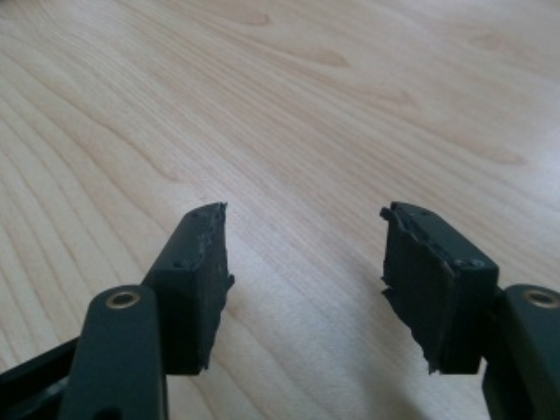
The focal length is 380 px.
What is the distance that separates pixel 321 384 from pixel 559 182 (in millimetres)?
110

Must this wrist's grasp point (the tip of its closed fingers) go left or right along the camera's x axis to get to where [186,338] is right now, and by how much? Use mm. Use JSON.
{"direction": "left", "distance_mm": 24}

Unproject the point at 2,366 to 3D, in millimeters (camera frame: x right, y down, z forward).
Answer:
(-79, 45, 106)

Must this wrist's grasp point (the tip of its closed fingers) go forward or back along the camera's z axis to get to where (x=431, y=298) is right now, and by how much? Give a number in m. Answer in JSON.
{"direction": "back", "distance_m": 0.039}

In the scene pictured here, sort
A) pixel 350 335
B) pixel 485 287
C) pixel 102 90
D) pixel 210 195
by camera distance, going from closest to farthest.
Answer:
pixel 485 287 < pixel 350 335 < pixel 210 195 < pixel 102 90

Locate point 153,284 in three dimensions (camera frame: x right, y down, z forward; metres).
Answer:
(-0.022, 0.013, 0.065)

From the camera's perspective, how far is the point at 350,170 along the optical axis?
141mm

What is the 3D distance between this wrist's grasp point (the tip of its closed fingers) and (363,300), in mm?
27

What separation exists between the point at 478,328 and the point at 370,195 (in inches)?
2.80

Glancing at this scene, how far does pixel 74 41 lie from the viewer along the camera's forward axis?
0.191 meters

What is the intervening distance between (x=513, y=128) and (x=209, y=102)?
0.124m

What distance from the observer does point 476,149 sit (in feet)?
0.475

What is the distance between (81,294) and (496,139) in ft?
0.519

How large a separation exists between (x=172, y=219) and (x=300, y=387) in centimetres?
6.8

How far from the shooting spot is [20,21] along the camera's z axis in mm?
202

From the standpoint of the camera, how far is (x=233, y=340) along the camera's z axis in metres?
0.109

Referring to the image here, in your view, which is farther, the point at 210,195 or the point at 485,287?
the point at 210,195

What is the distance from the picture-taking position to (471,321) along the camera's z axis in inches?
2.71

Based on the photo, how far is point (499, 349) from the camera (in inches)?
2.58

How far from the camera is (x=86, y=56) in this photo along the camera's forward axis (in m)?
0.183

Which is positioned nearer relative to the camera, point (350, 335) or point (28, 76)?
point (350, 335)

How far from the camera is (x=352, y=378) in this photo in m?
0.103

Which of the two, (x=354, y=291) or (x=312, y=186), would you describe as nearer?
(x=354, y=291)

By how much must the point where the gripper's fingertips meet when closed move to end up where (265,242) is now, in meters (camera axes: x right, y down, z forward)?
(-0.012, 0.004, 0.014)

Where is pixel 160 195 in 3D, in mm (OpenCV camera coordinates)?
(-43, -5, 137)

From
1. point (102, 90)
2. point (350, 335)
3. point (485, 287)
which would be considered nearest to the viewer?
point (485, 287)

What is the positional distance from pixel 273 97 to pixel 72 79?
0.095 meters
